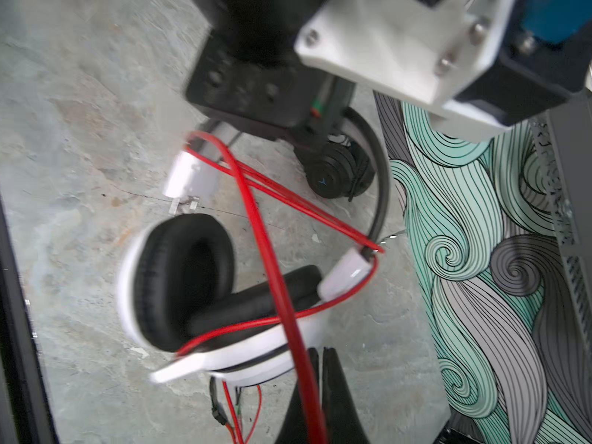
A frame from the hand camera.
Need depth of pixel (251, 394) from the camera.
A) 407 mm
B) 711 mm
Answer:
A
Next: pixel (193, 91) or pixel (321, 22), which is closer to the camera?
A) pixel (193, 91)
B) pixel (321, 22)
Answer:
B
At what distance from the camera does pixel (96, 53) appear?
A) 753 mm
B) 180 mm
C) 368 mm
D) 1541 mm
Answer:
C
